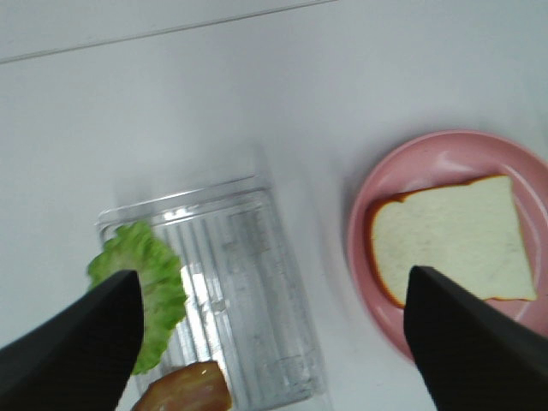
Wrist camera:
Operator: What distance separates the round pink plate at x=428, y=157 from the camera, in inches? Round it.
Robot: 15 in
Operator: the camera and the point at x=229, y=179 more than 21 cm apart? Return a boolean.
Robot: True
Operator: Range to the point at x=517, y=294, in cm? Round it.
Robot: 36 cm
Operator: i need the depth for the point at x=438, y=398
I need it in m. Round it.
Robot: 0.10 m
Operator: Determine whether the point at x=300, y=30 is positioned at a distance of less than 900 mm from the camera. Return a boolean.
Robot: True
